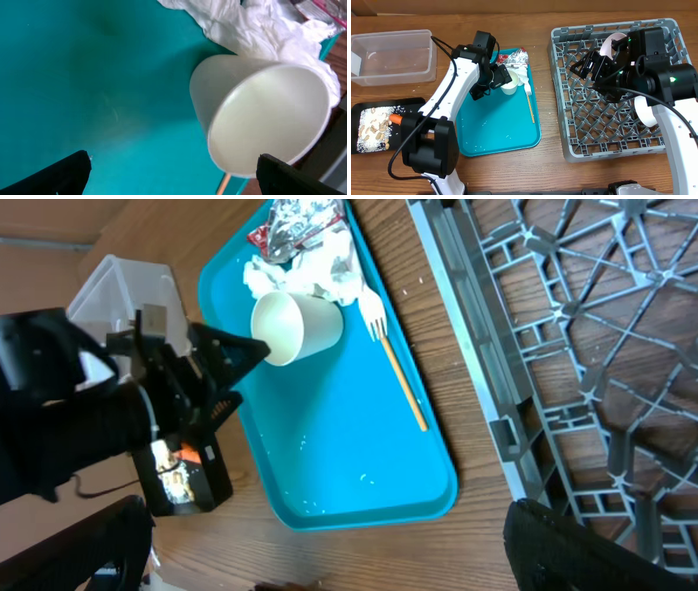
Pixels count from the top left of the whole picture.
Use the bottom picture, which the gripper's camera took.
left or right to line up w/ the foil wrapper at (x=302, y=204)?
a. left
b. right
a

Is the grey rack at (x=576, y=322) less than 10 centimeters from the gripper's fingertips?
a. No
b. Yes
a

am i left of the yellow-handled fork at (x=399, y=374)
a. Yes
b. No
a

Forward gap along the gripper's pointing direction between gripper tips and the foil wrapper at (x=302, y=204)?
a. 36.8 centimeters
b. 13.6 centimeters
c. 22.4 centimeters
a

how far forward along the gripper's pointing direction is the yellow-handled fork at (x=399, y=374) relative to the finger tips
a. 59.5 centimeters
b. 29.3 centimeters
b

